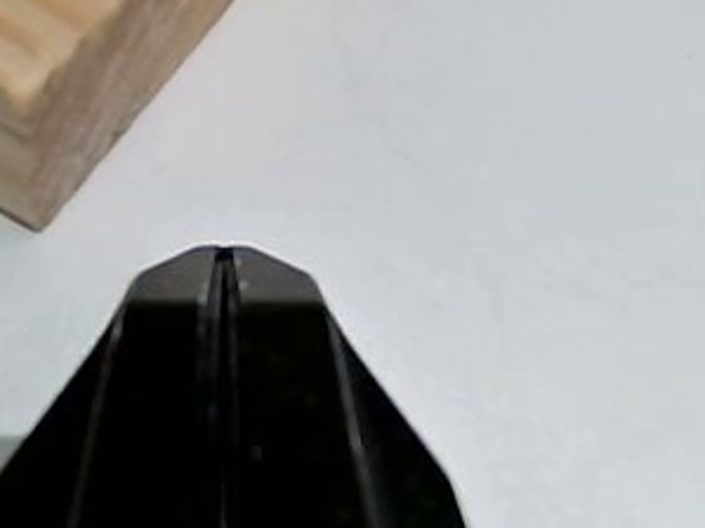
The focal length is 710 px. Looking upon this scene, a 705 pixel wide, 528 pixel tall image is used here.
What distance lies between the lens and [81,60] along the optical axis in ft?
0.304

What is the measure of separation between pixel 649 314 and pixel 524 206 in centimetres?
2.5

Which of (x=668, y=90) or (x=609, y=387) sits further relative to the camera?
(x=668, y=90)

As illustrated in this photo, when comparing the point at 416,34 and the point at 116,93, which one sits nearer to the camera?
the point at 116,93

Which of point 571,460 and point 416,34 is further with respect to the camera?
point 416,34

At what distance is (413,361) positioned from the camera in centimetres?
11.2

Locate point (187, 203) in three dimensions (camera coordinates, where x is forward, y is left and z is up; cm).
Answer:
(11.5, 2.7, 1.0)

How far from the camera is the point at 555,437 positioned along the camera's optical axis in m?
0.112

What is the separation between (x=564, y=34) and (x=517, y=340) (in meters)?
0.066

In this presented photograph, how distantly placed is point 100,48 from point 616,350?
0.296 ft

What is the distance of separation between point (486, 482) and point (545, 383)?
1.8 cm

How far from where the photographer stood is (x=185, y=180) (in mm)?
116

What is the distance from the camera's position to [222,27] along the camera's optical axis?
0.429 ft

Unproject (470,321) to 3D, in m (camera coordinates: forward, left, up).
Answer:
(0.117, -0.018, -0.009)

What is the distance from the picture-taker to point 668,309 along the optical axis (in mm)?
125

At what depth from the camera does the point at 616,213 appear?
0.131 metres

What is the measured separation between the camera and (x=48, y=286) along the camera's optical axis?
0.105 metres

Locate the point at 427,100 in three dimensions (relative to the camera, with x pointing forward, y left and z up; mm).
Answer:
(133, -13, 30)

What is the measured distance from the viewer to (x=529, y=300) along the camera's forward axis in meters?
0.121

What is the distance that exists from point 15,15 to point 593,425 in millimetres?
100

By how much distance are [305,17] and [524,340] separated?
71 mm
